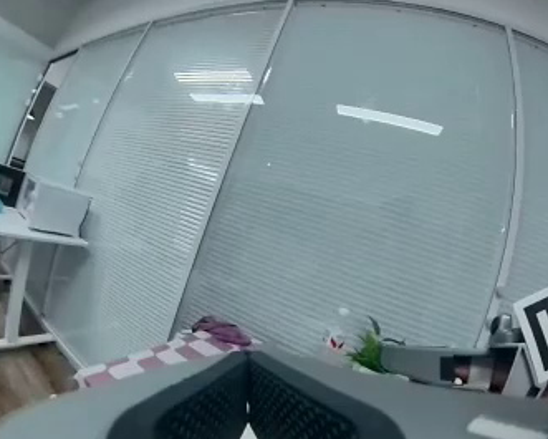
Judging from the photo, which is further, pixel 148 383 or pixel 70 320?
pixel 70 320

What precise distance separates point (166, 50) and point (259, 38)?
680mm

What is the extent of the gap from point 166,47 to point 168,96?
0.491 m

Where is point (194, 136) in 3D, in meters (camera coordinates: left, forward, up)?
(0.378, 1.143, 0.406)

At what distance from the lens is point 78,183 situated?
4.513ft

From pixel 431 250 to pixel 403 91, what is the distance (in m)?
0.627

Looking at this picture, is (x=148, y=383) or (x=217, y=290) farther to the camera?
(x=217, y=290)

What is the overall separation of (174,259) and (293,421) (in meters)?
1.063

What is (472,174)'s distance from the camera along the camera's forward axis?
782mm

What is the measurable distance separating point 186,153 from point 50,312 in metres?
1.480

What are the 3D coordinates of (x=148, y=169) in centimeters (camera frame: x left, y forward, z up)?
(64.9, 119.2, 26.6)

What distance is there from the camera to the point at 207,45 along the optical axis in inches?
50.23

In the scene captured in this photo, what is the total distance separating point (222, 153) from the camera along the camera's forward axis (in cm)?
107.4

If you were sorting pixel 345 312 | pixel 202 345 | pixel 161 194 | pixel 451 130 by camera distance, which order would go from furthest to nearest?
pixel 161 194
pixel 451 130
pixel 345 312
pixel 202 345

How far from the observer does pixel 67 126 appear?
160.2 centimetres

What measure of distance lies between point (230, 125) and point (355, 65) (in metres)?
0.609

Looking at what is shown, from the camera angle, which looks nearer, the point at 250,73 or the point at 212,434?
the point at 212,434

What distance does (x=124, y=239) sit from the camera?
1.148m

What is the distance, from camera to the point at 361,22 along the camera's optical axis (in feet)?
3.368

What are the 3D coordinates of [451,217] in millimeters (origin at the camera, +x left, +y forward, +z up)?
(-609, 779, 11)

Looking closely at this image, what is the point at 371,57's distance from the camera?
0.975 m

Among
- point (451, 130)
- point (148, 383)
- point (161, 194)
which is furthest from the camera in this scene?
point (161, 194)

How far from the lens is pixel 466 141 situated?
807 mm
